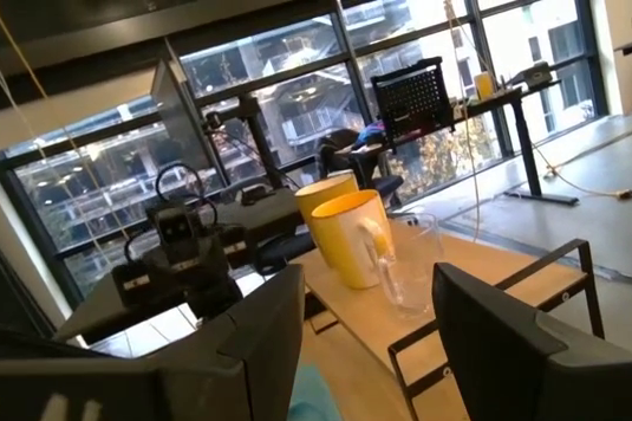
how far to the orange mug seen at [347, 243] from the fingertips
Reply in plain English. Distance from the fingertips to the orange mug seen at [347, 243]: 13.0 in.
Sideways adjustment for the cream mug seen at [323, 187]? Answer in a sentence. Measured sideways from the fingers, the position of the cream mug seen at [323, 187] is 1.2 in to the left.
Forward distance along the tool axis, fingertips to the cream mug seen at [323, 187]? Answer in a sentence. Moving straight along its axis, the tool tip reaches the level of the cream mug seen at [323, 187] after 16.6 in.
